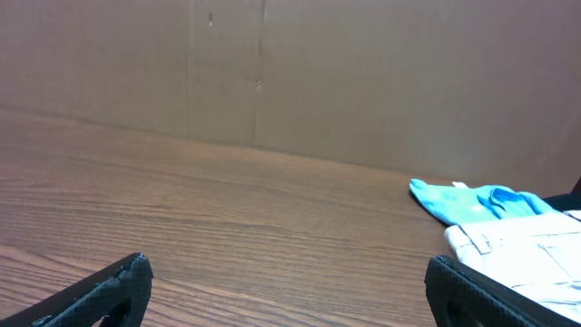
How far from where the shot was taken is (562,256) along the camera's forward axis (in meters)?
0.31

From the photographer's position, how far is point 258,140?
644 mm

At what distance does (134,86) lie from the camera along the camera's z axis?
633 mm

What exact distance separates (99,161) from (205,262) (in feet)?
1.07

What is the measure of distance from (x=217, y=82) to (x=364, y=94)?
11.70 inches

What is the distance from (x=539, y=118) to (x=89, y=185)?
78.9 cm

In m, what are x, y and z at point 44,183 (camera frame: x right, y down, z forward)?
(-0.370, 0.031, 0.442)

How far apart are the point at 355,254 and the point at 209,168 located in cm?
30.4

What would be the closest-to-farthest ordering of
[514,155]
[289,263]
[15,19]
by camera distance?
[289,263] < [514,155] < [15,19]

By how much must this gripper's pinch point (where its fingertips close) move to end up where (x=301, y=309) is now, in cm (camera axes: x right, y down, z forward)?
(1.4, 11.3, 20.1)

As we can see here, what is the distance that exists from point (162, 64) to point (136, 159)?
0.21m

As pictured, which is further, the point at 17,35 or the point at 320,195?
the point at 17,35

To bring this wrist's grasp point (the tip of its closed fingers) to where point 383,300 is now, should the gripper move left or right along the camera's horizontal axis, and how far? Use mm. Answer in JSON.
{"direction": "right", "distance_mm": 104}

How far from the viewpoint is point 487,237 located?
0.34 meters

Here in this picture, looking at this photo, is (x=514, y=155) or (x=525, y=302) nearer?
(x=525, y=302)

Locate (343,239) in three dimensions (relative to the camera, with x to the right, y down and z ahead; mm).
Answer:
(76, 105, 402)

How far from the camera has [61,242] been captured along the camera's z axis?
0.34m

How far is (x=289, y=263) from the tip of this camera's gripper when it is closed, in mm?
270

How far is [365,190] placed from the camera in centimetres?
53.4

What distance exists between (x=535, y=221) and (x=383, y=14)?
391 mm

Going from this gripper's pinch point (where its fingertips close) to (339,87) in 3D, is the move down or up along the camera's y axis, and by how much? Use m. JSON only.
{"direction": "up", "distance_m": 0.181}

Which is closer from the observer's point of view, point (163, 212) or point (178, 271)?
point (178, 271)

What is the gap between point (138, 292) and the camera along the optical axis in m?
0.09

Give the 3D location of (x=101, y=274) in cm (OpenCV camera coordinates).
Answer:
(-4.8, 2.9, 7.4)

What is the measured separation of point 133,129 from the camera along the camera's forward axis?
668mm

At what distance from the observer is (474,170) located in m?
0.60

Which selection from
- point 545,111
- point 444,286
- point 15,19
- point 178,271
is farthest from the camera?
point 15,19
